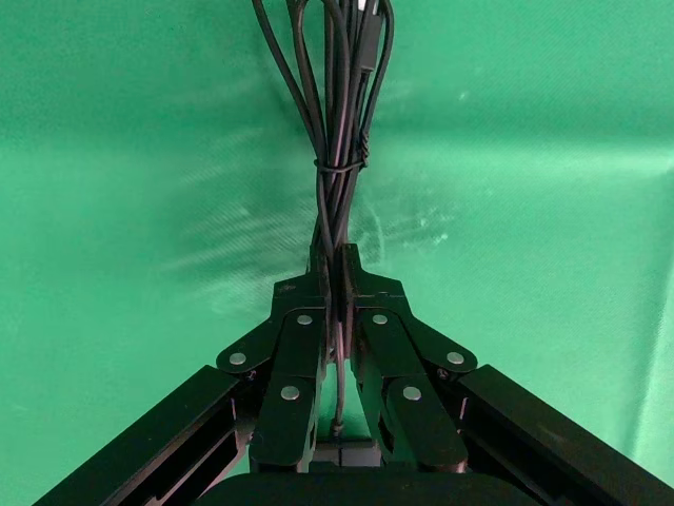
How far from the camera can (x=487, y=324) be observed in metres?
0.220

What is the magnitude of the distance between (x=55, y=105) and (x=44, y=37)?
0.073ft

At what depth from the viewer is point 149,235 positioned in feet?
0.563

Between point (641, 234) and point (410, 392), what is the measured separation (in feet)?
0.653

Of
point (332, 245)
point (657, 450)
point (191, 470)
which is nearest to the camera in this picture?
point (191, 470)

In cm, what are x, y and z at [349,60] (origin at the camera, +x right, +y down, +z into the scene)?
(0.3, -5.7, 13.6)

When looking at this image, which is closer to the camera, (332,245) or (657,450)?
(332,245)

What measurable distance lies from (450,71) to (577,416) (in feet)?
0.617

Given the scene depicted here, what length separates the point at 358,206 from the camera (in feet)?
0.628

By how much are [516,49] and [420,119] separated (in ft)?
0.165

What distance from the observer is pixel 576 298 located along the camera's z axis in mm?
231

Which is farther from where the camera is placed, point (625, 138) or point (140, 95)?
point (625, 138)

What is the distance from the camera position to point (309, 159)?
0.598 feet

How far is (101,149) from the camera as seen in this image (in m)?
0.161

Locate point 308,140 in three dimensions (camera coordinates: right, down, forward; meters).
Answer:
(-0.012, -0.044, 0.180)

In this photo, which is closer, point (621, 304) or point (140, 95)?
point (140, 95)

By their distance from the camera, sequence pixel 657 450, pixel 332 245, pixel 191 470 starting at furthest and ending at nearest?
pixel 657 450, pixel 332 245, pixel 191 470

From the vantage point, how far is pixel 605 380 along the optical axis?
247mm

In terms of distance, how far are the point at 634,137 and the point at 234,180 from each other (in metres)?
0.184

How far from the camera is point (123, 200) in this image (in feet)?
0.547

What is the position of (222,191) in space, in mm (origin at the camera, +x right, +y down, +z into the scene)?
(-44, -24, 176)

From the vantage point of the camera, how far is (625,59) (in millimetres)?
210

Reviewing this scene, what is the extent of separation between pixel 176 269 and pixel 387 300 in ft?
0.303
